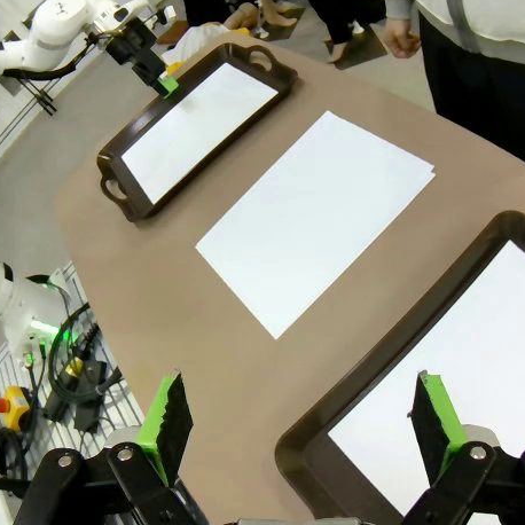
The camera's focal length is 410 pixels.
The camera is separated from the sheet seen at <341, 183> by 56.5 cm.
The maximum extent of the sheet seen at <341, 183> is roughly 30.2 cm.
